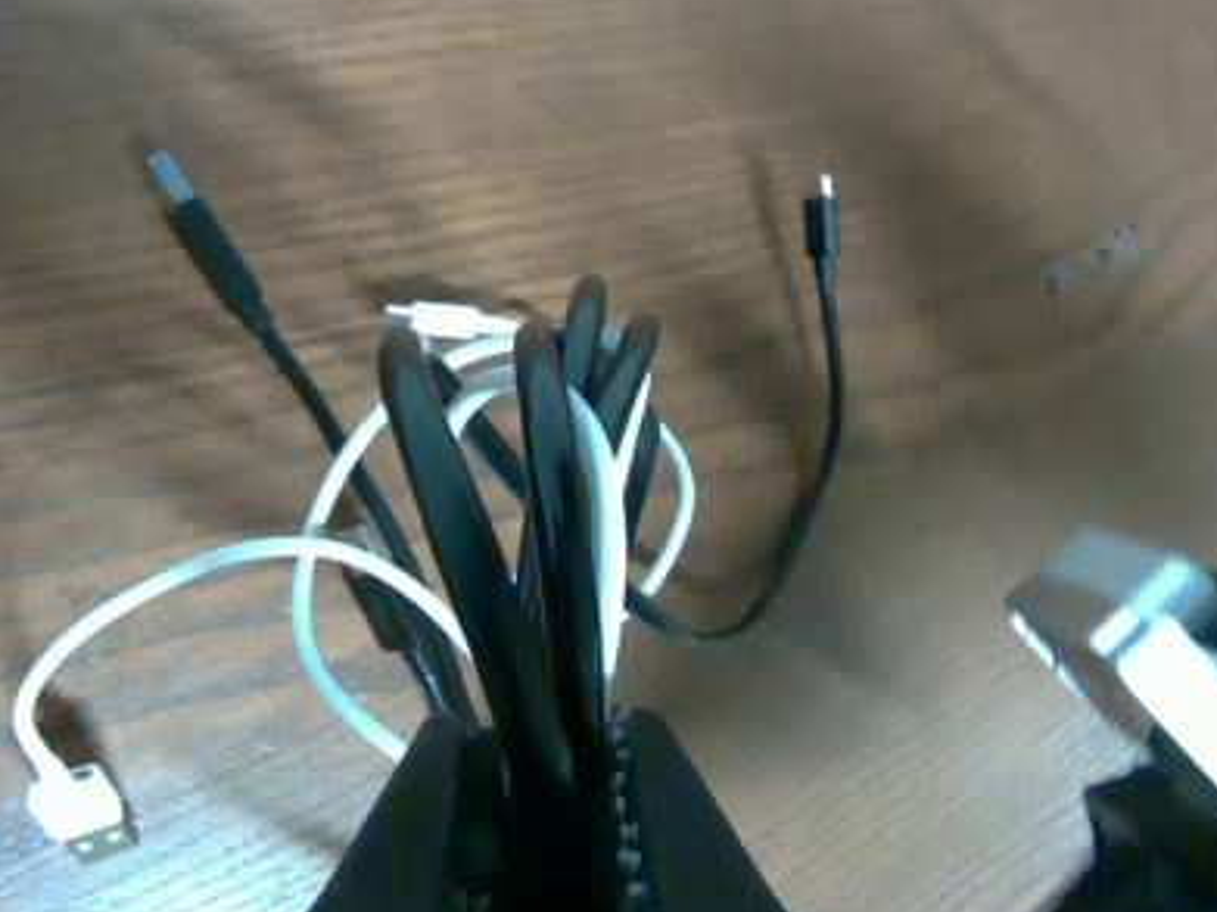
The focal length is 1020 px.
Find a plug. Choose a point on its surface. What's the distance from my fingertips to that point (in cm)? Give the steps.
Where the fingertips would meet: at (538, 769), depth ≈ 9.5 cm
Plug: at (76, 801), depth ≈ 21.5 cm
Ahead = object depth - fingertip depth = 21.5 - 9.5 = 12.0 cm
Right of the fingertips ≈ -10.0 cm
Down from the fingertips ≈ 5.0 cm
Straight-line distance = √(ahead² + right² + down²) = √(12.0² + (-10.0)² + 5.0²) = 16.4 cm
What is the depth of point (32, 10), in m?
0.23
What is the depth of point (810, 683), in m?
0.31
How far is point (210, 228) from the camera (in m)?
0.24
